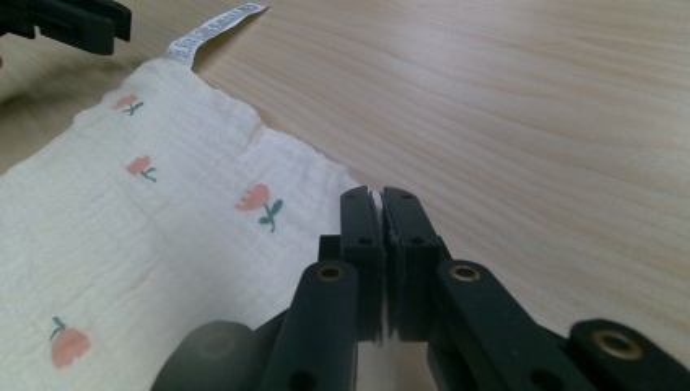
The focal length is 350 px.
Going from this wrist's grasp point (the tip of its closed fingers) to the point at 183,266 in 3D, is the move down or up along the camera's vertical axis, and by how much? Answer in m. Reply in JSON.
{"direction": "down", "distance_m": 0.023}

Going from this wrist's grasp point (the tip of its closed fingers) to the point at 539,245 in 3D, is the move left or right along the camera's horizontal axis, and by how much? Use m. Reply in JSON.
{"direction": "right", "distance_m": 0.063}

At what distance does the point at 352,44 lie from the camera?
22.5 centimetres

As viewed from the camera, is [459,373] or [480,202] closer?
[459,373]

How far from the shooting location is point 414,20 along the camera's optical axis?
0.740 feet

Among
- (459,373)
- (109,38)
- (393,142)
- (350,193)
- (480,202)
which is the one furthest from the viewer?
(109,38)

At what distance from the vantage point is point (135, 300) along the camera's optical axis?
153 millimetres

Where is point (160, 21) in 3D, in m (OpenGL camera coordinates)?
(-0.165, 0.157, -0.315)

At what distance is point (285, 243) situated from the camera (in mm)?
151

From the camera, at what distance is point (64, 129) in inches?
9.89

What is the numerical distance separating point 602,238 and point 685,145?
0.055 m

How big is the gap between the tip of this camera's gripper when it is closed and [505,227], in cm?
5.8

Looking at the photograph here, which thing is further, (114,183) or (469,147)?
(114,183)

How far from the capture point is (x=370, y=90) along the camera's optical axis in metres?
0.197

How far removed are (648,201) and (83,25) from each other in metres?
0.324

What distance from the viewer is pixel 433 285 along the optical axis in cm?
7.2

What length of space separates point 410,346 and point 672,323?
0.081 metres

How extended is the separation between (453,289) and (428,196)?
8.9 centimetres

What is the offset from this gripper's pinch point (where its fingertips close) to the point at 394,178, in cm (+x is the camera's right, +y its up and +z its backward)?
(1.4, 1.6, -4.7)

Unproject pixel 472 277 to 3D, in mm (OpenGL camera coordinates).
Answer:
(25, -16, -69)

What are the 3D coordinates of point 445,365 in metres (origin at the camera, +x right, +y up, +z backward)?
(0.020, -0.033, -0.068)

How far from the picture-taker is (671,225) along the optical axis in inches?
4.80

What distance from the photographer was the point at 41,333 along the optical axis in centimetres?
15.3

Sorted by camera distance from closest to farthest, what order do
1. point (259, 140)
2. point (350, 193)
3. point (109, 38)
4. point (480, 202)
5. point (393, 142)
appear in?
point (350, 193), point (480, 202), point (393, 142), point (259, 140), point (109, 38)

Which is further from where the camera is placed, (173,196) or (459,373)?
(173,196)

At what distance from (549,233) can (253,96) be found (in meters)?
0.176

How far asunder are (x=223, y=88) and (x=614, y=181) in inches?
8.49
